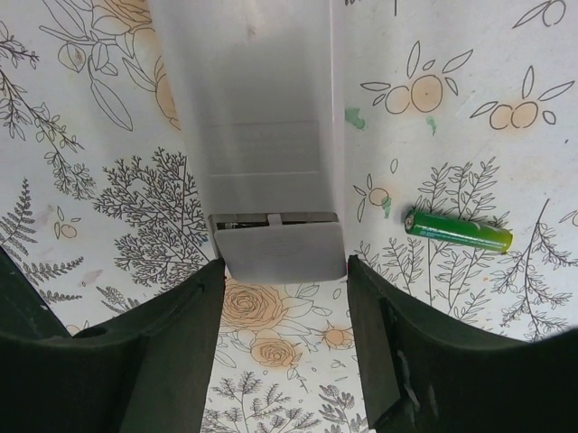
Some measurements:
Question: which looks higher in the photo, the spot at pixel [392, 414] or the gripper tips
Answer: the gripper tips

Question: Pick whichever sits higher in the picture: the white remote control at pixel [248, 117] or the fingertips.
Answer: the white remote control at pixel [248, 117]

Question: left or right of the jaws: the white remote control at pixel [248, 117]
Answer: left

